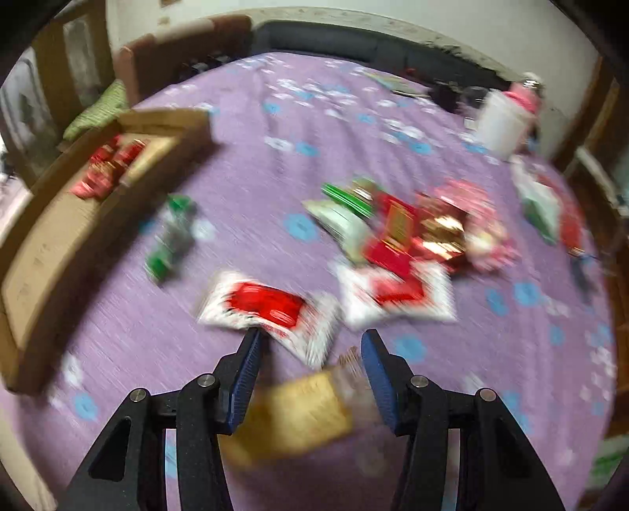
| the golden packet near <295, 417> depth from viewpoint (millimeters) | 102 |
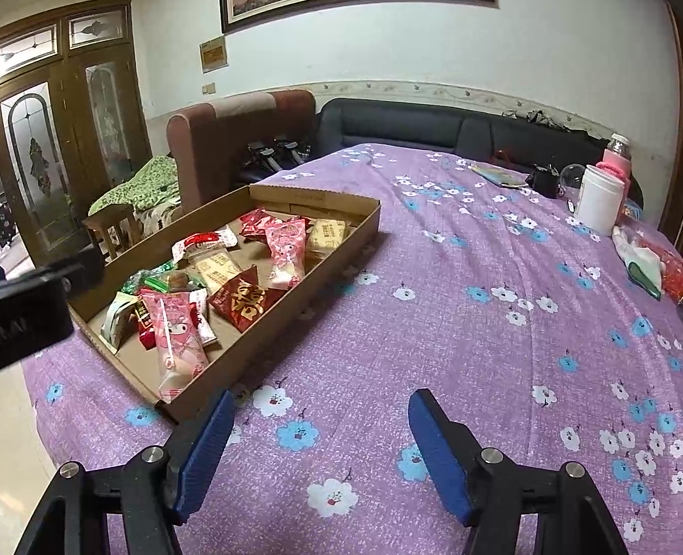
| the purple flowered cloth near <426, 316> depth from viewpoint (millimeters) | 248 |
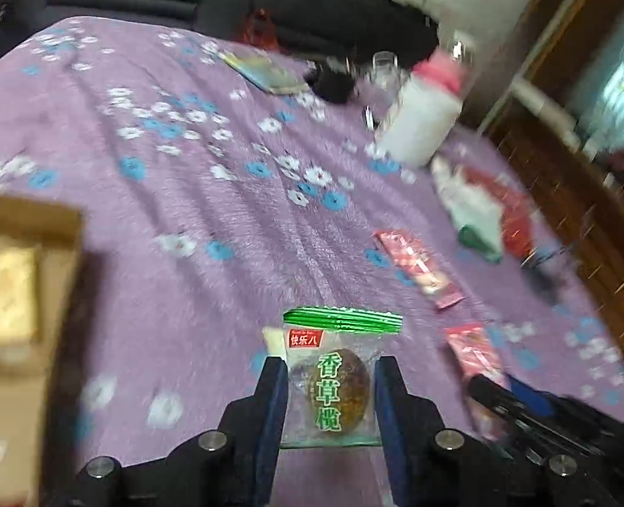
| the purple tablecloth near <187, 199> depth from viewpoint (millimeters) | 293 |
